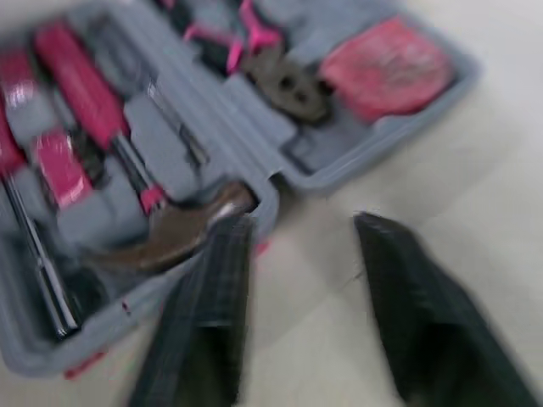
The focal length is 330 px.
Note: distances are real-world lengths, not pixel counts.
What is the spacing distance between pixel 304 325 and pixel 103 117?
14.2 centimetres

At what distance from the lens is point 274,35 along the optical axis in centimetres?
18.8

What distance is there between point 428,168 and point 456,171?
0.044 ft

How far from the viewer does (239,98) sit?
0.17 m

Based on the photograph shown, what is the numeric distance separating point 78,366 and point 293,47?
0.19m

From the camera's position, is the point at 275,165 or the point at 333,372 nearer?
the point at 333,372

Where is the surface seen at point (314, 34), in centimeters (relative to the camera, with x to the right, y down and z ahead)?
(2.5, -10.4, 20.0)

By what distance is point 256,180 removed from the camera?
0.15 meters

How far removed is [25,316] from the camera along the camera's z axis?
0.432ft

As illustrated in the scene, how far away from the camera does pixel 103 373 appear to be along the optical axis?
0.14 meters

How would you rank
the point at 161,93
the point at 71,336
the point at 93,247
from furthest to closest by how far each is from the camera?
1. the point at 161,93
2. the point at 93,247
3. the point at 71,336

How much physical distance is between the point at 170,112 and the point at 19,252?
9.7 centimetres

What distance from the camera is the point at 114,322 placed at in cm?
13.1

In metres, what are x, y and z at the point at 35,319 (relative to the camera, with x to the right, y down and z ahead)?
(-0.095, 0.045, 0.132)

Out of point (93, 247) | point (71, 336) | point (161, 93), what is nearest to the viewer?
point (71, 336)

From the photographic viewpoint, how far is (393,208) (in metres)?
0.16

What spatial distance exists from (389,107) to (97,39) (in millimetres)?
185

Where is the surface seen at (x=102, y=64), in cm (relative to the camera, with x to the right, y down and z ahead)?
(-10.3, -8.6, 19.9)

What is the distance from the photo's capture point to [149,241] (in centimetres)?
14.0

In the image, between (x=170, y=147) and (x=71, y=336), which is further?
(x=170, y=147)

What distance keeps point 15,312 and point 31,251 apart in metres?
0.03

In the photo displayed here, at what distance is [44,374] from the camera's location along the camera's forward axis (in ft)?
0.41
